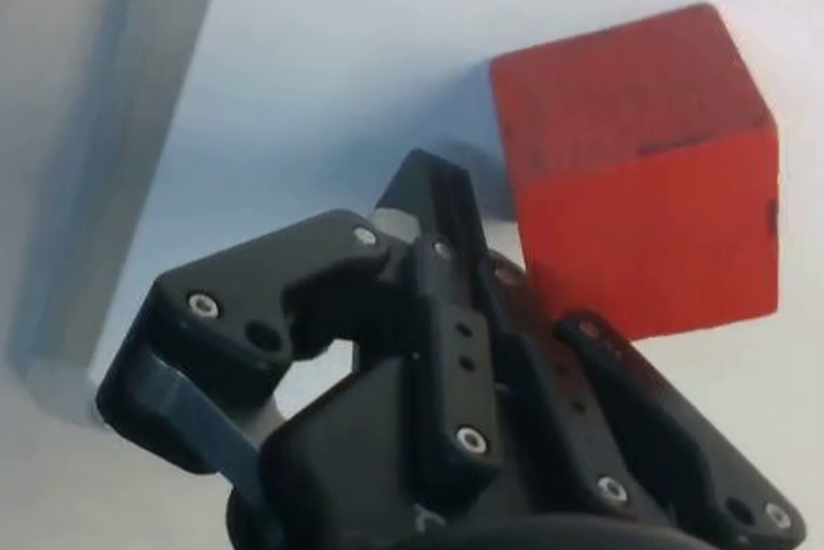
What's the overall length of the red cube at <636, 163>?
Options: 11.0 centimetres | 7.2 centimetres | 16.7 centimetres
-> 7.2 centimetres
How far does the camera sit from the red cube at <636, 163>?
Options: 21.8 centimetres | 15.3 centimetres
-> 21.8 centimetres
